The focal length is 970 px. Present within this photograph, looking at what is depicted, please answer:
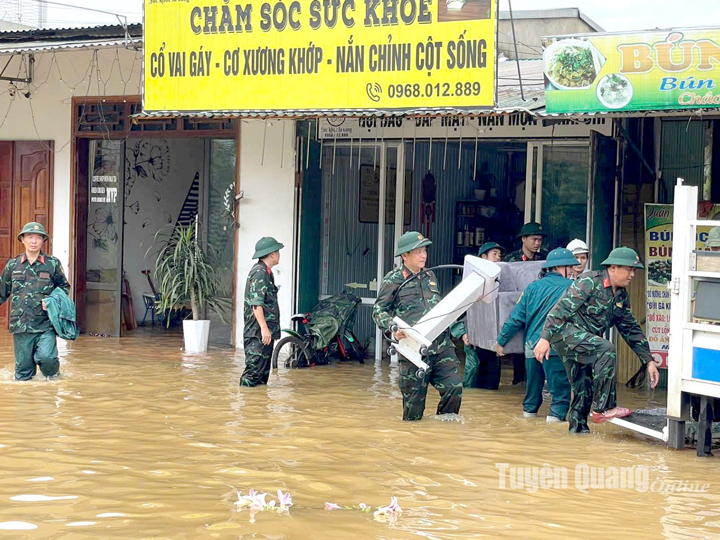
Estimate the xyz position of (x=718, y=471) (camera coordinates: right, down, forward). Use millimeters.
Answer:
(2526, 1422, 6804)

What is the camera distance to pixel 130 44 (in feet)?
36.7

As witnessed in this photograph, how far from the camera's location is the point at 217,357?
12.2 metres

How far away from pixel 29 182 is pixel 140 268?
7.65 ft

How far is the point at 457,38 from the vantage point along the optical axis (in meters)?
9.52

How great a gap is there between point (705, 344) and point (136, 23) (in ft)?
25.9

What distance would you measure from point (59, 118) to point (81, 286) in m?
2.42

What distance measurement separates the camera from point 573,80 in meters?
8.87

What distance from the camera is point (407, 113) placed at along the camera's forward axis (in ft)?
32.1

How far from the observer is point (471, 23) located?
9.46 metres

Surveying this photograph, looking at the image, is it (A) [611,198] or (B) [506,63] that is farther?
(B) [506,63]

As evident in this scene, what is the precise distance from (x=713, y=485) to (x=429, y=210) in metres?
7.02

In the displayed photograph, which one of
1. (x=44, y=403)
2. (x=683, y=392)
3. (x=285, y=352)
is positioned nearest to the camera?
(x=683, y=392)

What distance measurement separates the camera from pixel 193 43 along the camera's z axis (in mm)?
10993

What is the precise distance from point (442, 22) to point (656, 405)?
14.3 ft

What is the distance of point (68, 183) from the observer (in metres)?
13.8

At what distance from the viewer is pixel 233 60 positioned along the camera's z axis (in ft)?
35.4

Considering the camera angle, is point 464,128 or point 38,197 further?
point 38,197

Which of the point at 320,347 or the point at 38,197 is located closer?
the point at 320,347

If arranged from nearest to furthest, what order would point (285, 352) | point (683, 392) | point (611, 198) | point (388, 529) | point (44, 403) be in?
point (388, 529), point (683, 392), point (44, 403), point (611, 198), point (285, 352)

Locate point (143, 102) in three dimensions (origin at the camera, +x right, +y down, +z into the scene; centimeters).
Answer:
(-255, -197, 1138)

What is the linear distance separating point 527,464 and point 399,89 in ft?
14.4

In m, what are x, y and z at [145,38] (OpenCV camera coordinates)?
(-2.50, -2.69, 11.24)
